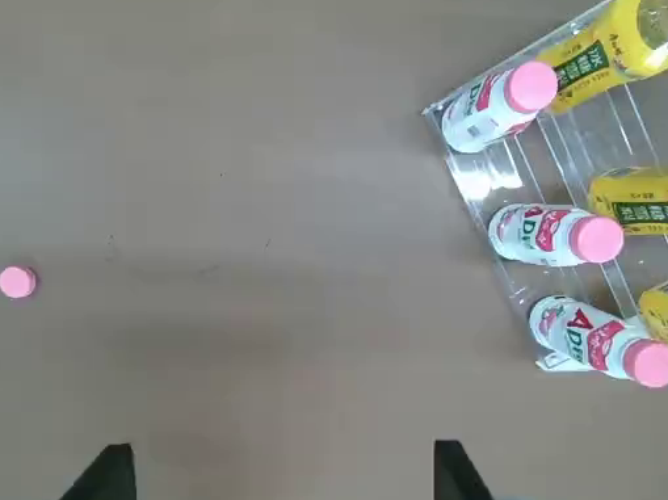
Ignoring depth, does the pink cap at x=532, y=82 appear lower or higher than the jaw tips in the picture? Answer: higher
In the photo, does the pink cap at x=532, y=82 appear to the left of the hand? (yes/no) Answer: no
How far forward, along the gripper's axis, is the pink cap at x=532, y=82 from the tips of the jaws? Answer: around 0.268 m
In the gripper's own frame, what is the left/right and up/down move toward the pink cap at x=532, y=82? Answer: 0.179 m to the right and 0.172 m up
